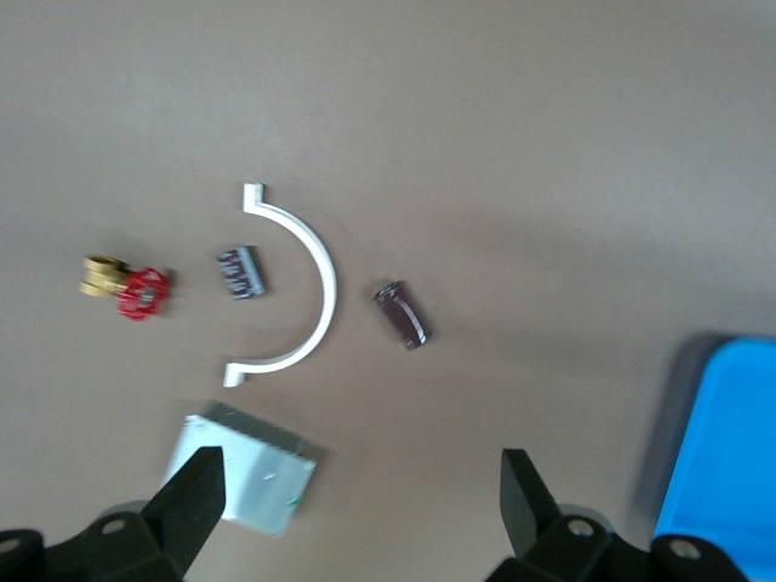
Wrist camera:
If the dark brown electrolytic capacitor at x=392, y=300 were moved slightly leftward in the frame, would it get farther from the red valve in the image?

no

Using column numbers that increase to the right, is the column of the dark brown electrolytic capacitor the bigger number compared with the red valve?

yes

